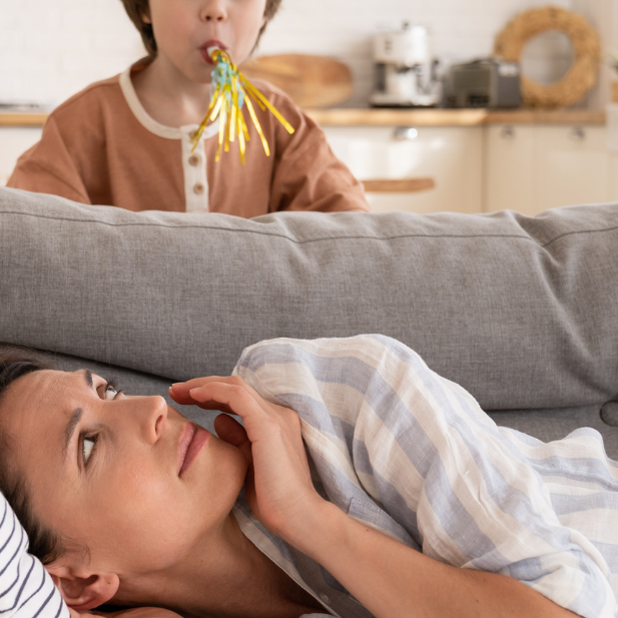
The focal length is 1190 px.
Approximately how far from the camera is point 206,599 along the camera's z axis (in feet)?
3.76

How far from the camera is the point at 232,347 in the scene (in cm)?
131

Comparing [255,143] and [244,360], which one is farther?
[255,143]

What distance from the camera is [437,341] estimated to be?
1363 millimetres

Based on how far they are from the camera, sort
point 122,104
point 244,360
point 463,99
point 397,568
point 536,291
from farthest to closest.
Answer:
point 463,99, point 122,104, point 536,291, point 244,360, point 397,568

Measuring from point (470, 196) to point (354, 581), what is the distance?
4212mm

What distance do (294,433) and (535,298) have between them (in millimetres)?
424

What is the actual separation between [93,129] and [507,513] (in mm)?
1272

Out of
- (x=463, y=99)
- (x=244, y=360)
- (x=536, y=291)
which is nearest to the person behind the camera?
(x=244, y=360)

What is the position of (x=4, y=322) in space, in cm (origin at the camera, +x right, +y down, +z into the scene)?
(-32, 1, 125)

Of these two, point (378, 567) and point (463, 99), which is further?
point (463, 99)

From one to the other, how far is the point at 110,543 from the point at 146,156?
1.10 m

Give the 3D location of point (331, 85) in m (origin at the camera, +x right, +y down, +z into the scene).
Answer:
(0.10, -1.01, 5.37)

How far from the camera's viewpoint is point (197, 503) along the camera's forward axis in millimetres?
1058

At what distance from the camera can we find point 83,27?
513cm

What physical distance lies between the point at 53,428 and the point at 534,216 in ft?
2.38

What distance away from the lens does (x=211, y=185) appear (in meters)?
2.02

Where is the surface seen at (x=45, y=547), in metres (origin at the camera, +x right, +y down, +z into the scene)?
(-0.23, 0.21, 1.04)

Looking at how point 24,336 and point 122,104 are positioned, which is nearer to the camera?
point 24,336

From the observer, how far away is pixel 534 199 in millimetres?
4801

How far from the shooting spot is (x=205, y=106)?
6.84ft

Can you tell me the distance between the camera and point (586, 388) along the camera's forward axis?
4.68 feet

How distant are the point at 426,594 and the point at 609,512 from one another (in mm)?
285
